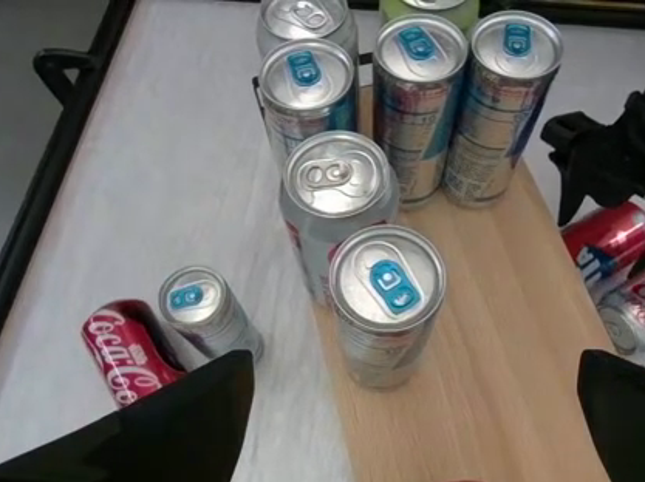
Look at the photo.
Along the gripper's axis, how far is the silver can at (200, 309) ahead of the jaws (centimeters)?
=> Roughly 24.7 centimetres ahead of the tips.
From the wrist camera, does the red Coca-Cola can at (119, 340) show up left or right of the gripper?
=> Left, no doubt.
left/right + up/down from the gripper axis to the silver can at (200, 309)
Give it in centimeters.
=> The sideways and vertical offset from the gripper's axis to the silver can at (200, 309) is 13.4 centimetres left and 9.1 centimetres down.
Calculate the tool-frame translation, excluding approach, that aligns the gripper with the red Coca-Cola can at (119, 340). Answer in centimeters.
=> It's 22.4 centimetres left and 13.9 centimetres down in the gripper's frame.
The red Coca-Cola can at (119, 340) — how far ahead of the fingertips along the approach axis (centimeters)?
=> Something like 29.2 centimetres.
